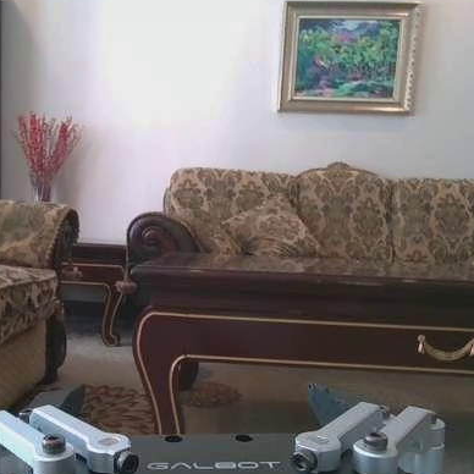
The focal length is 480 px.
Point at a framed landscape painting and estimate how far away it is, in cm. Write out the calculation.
Pixel: (348, 50)
Endpoints: (282, 55), (414, 58)
Size in pixels = sqrt((414 - 282)^2 + (58 - 55)^2) = 132 px
Actual size: about 78.1 cm
Depth = focal length * actual size / size in pixels = 480 * 78.1 / 132 = 284.0 cm
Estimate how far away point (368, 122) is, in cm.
294.0
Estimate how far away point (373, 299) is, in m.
1.007
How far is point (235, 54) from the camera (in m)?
2.963
